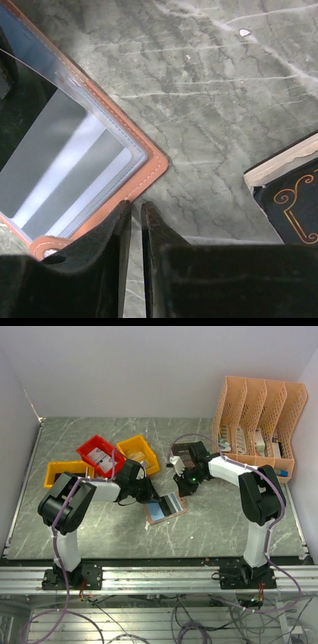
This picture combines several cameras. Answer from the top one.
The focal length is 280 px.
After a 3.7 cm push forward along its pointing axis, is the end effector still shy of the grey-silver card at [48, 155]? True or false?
false
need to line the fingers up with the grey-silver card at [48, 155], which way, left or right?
Left!
